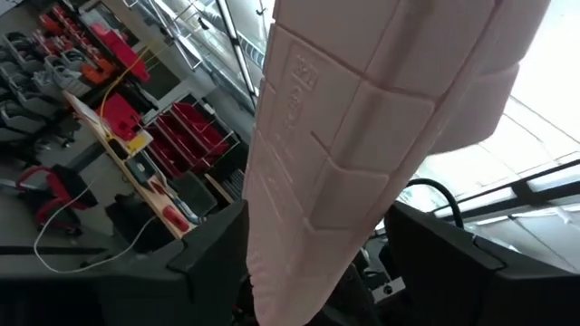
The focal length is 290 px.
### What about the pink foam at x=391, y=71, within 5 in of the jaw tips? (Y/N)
Y

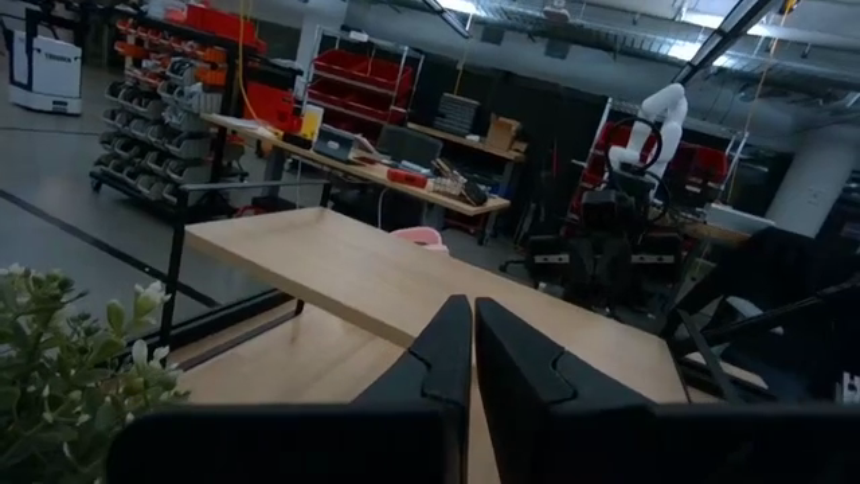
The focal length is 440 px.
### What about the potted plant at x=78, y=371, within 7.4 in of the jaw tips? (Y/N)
Y

